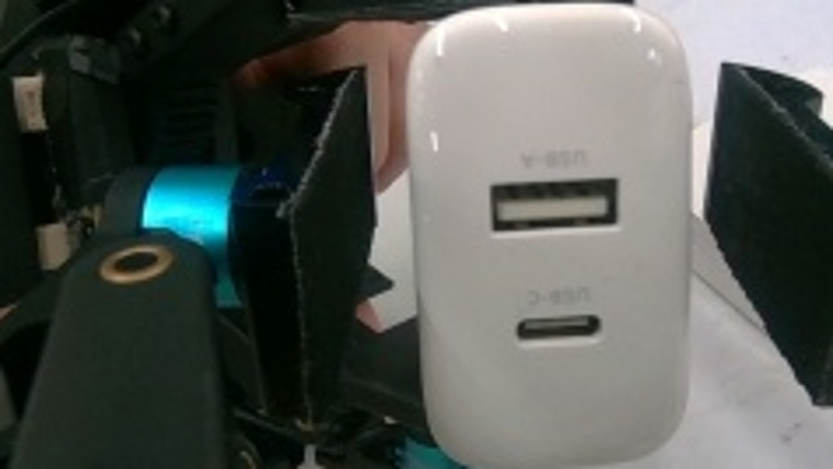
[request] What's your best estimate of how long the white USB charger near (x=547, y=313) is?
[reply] Approximately 4.5 cm.
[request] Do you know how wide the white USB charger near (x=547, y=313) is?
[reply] Something like 2.7 cm.
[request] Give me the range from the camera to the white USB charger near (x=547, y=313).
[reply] Looks like 7.3 cm.
